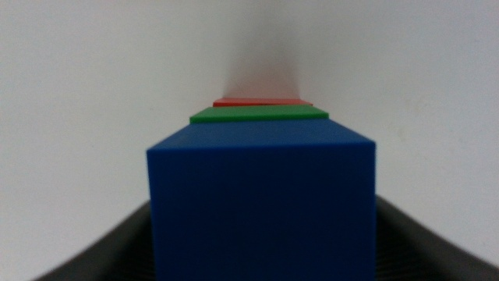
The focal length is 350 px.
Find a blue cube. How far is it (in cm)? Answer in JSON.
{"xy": [261, 211], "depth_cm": 8.8}
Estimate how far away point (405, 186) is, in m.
0.22
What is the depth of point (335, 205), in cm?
9.1
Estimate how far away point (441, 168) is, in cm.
22.1
